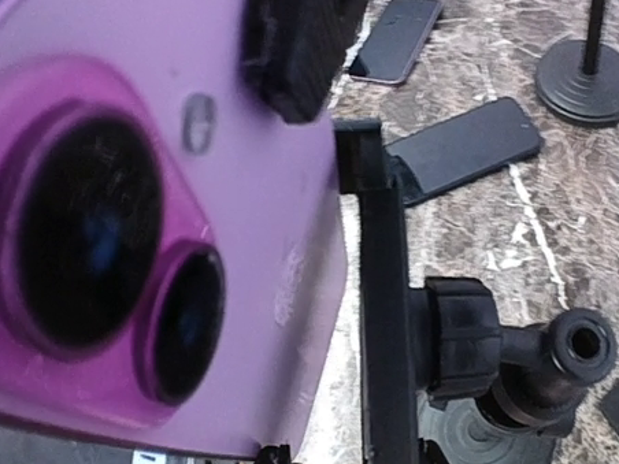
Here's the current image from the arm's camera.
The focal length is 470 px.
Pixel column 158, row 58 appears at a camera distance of 3.5 centimetres.
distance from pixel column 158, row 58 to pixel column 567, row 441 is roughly 35.4 centimetres
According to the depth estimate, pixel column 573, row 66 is 39.1 centimetres from the camera.
